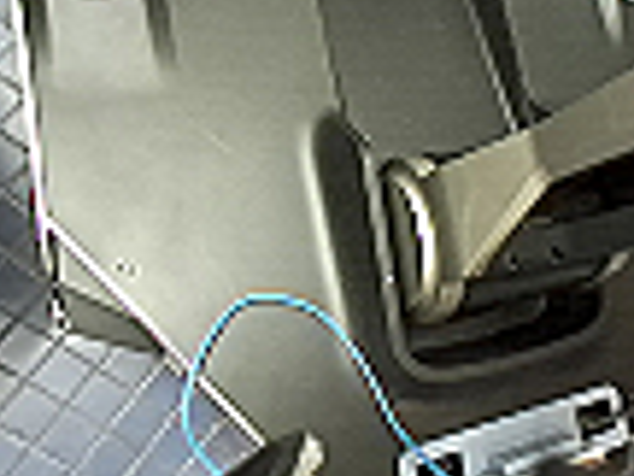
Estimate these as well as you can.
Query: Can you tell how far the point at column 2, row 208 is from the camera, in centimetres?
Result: 64.9 centimetres, roughly.
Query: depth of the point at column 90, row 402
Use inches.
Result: About 25.7 inches.
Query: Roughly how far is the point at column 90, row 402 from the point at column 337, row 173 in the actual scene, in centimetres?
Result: Around 44.8 centimetres.
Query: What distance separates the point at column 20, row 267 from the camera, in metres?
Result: Estimated at 0.647 metres.
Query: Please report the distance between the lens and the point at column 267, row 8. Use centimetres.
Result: It's roughly 44.3 centimetres from the lens.
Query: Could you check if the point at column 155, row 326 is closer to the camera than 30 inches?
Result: Yes.
